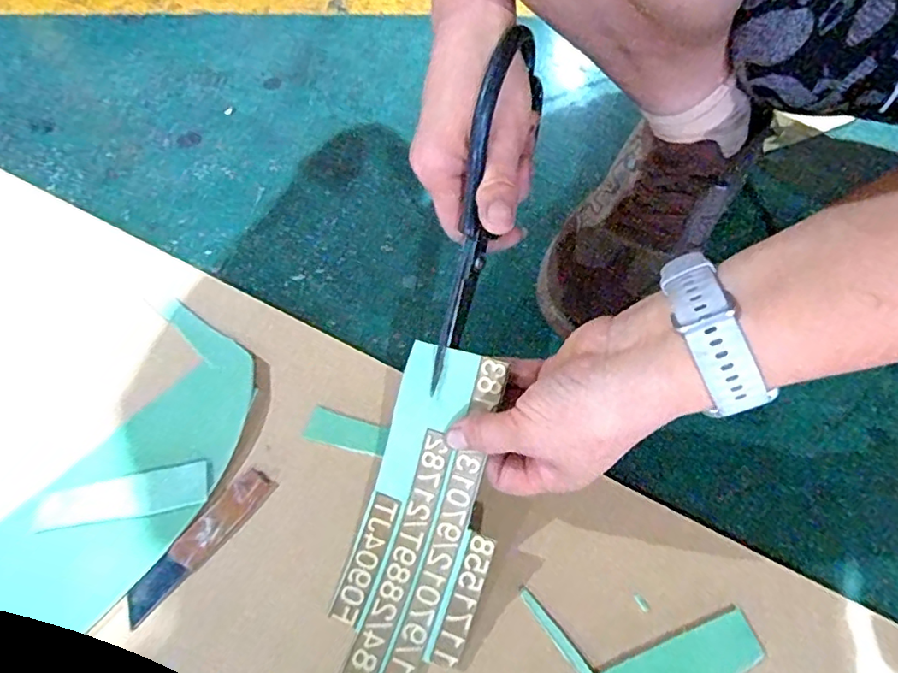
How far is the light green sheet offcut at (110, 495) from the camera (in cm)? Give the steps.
Edges: (34, 518), (209, 481)
Actual size across the line of sight ≈ 10.2 cm
Apparent size = √((209 - 34)² + (518 - 481)²) = 179 px
Focal length ≈ 570 px
Depth = focal length · actual size / apparent size = 570 · 10.2 / 179 = 32.5 cm
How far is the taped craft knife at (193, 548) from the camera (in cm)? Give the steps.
Edges: (267, 474), (128, 617)
Actual size across the line of sight ≈ 11.1 cm
Apparent size = √((267 - 128)² + (617 - 474)²) = 199 px
Depth = focal length · actual size / apparent size = 570 · 11.1 / 199 = 31.8 cm
